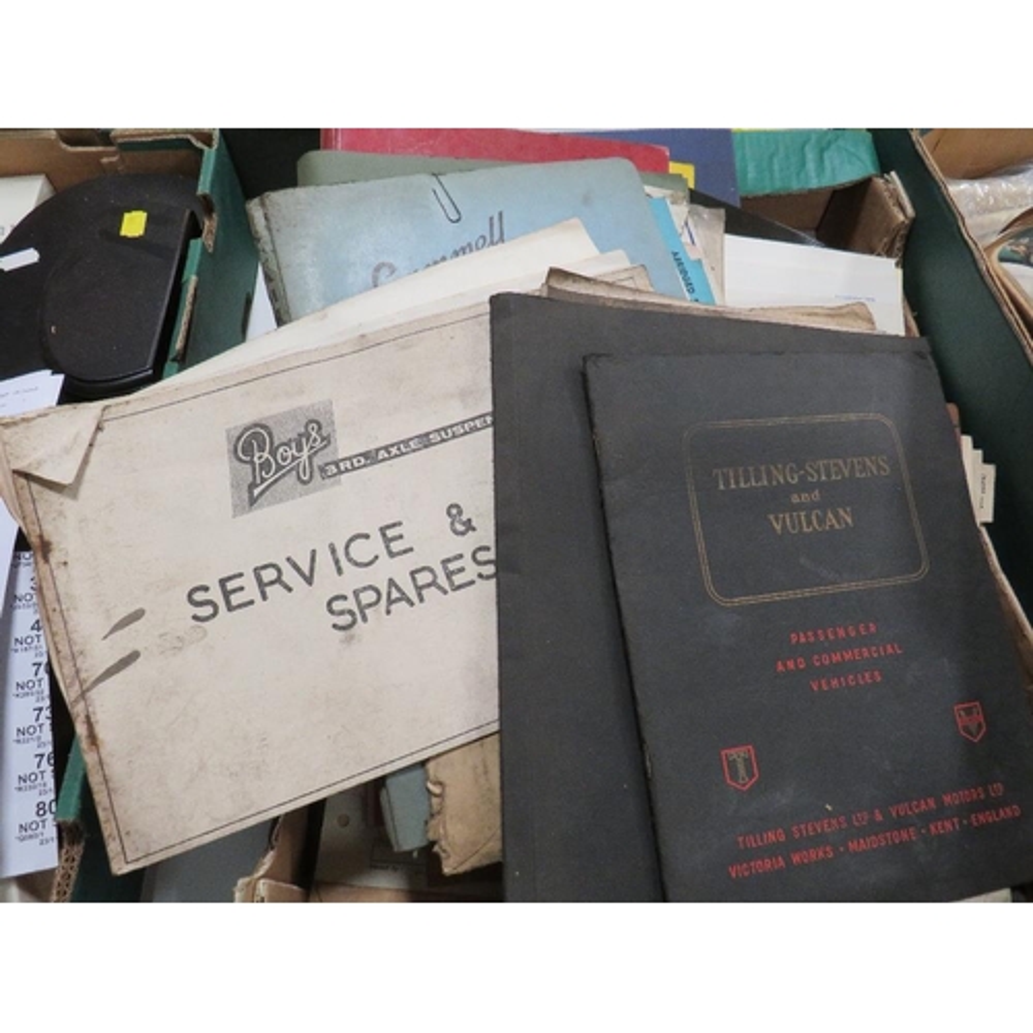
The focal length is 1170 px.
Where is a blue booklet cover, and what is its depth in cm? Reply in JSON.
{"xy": [443, 226], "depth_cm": 69.2}
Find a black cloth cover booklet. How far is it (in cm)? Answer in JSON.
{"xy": [575, 591], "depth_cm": 55.4}
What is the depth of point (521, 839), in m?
0.522
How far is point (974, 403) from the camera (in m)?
0.697
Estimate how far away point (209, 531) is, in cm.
56.2
